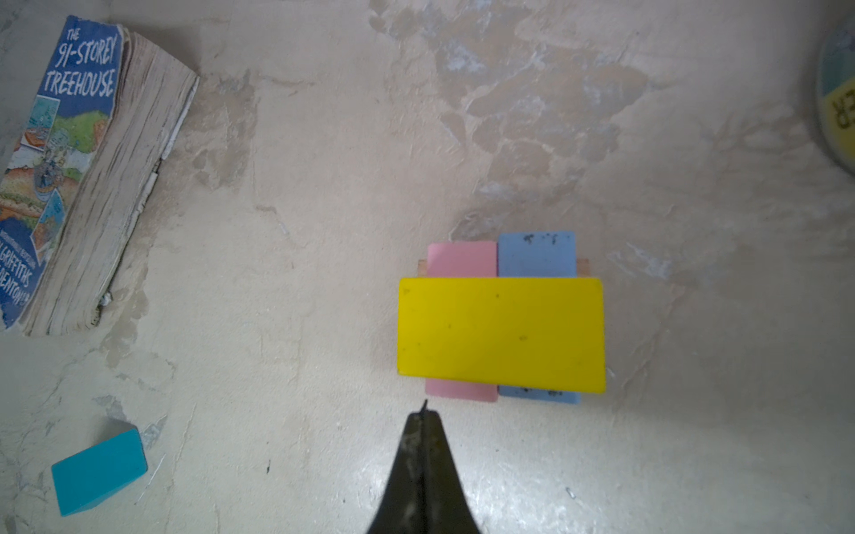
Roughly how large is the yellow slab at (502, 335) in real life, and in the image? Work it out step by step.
Actual size ≈ 6.0 cm
Endpoints: (398, 335), (604, 335)
Size in pixels = 604 - 398 = 206 px
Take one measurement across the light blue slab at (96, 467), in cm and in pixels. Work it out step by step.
Actual size ≈ 3.1 cm
Endpoints: (88, 448), (109, 496)
Size in pixels = √((109 - 88)² + (496 - 448)²) = 52 px
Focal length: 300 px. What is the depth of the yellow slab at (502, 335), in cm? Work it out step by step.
Distance = focal length · actual size / size in pixels = 300 · 6.0 / 206 = 8.7 cm
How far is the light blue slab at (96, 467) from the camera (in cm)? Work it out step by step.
Distance = focal length · actual size / size in pixels = 300 · 3.1 / 52 = 17.9 cm
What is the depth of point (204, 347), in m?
0.196
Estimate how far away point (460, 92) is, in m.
0.165
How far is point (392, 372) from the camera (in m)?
0.160
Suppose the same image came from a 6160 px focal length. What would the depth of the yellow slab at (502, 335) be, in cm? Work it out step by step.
Distance = focal length · actual size / size in pixels = 6160 · 6.0 / 206 = 179.4 cm
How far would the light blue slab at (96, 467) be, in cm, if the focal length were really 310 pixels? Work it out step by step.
Distance = focal length · actual size / size in pixels = 310 · 3.1 / 52 = 18.5 cm
